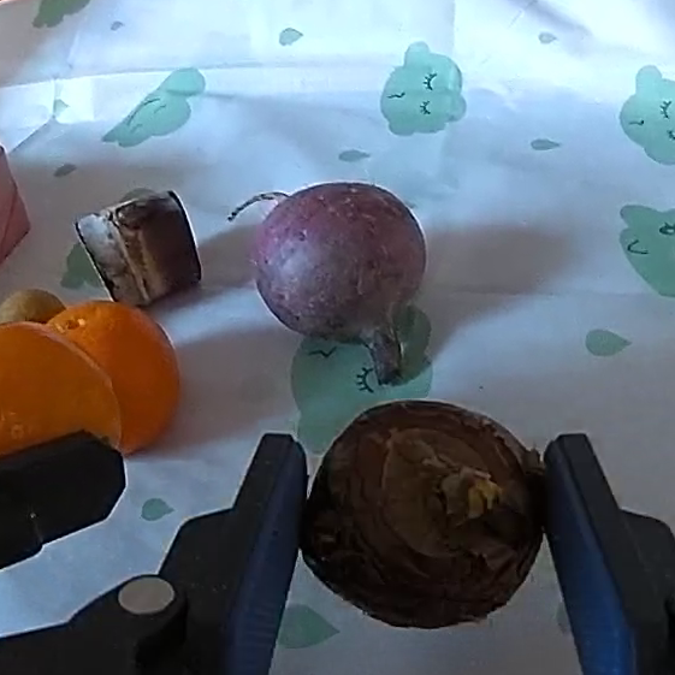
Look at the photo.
which is nearer, the dark brown fruit near (426, 497) or the small orange fruit near (125, 339) Answer: dark brown fruit
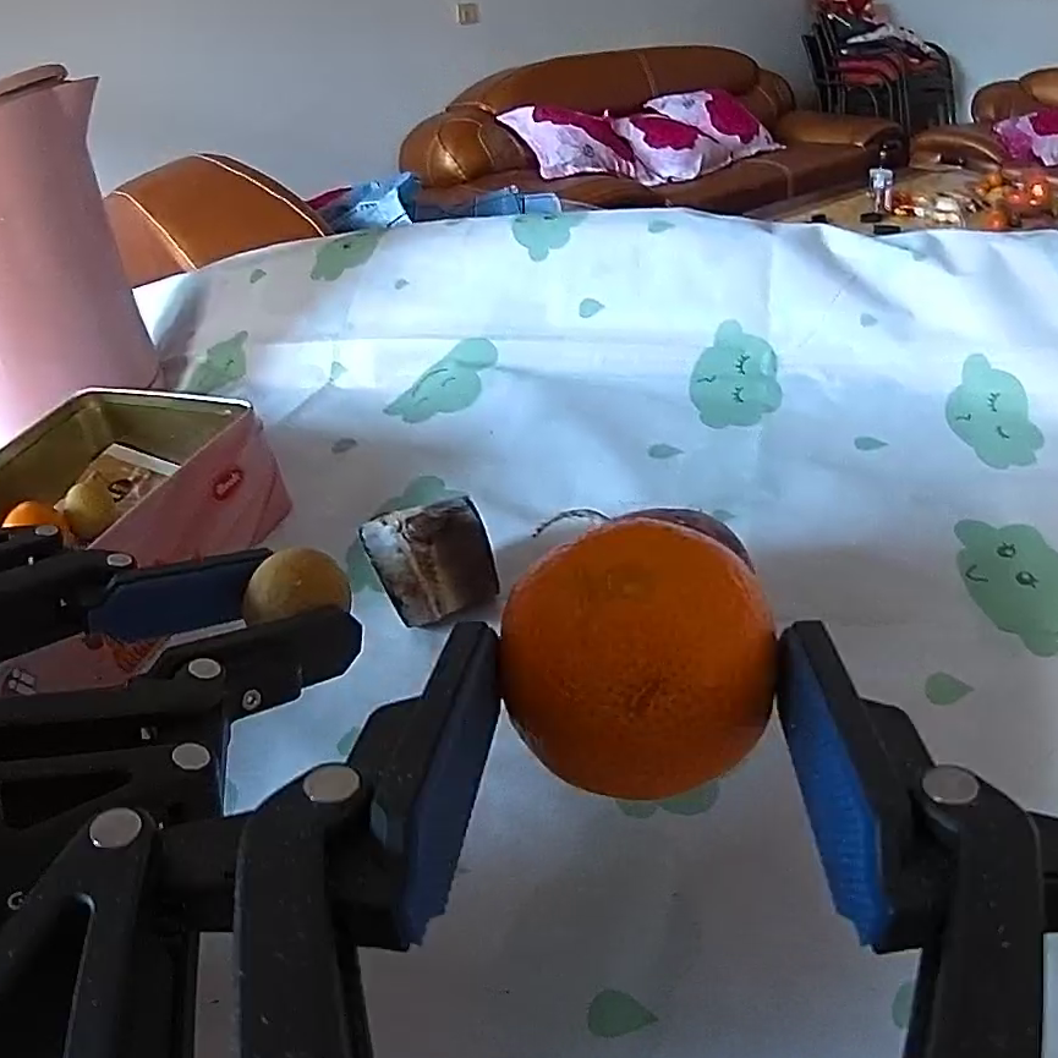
which is nearer, the pink kettle or the large orange Answer: large orange
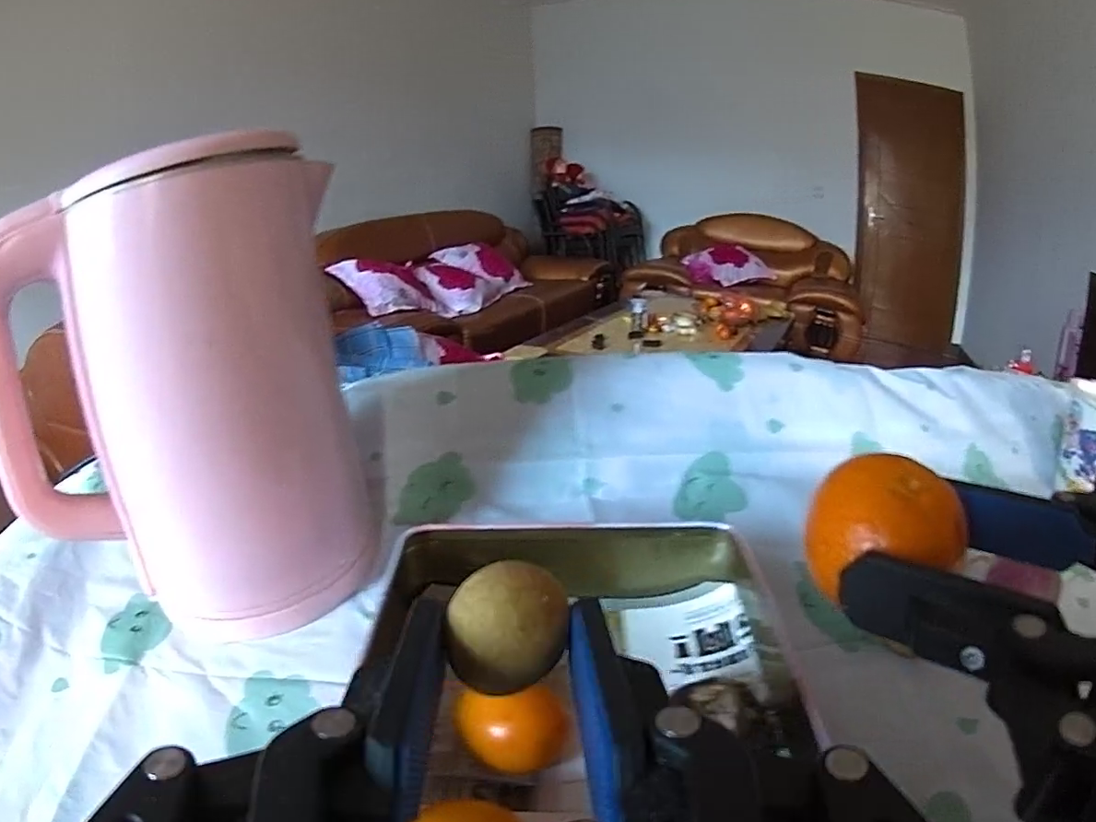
which is nearer, the pink kettle or the small brown-green round fruit Answer: small brown-green round fruit
